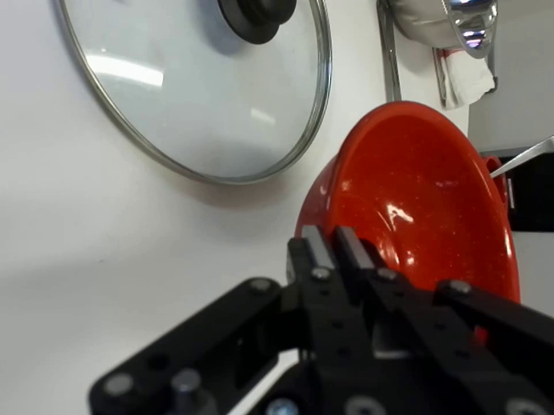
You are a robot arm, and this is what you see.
1. Estimate the camera's range to the lid near <199, 103>.
[1] 142 millimeters
[2] 1211 millimeters
[3] 592 millimeters
[4] 290 millimeters
[4] 290 millimeters
2. How far away from the viewer does the table near <24, 242> sit?
[1] 205 millimeters
[2] 98 millimeters
[1] 205 millimeters
3. Let me know the depth of the spot at <101, 46>.
[1] 343 millimeters
[2] 708 millimeters
[3] 239 millimeters
[4] 493 millimeters
[3] 239 millimeters
4. the depth at the spot at <449, 72>?
[1] 135 millimeters
[2] 283 millimeters
[3] 594 millimeters
[3] 594 millimeters
5. What's the camera's distance to the red bowl near <422, 196>?
[1] 403 millimeters
[2] 270 millimeters
[2] 270 millimeters
6. What's the straight distance from the table near <24, 242> over to the red bowl near <422, 196>?
[1] 104 millimeters
[2] 228 millimeters
[2] 228 millimeters
7. What is the distance between the spot at <449, 72> and the spot at <313, 320>, measured point to point?
[1] 581 millimeters
[2] 124 millimeters
[3] 268 millimeters
[4] 57 millimeters
[1] 581 millimeters
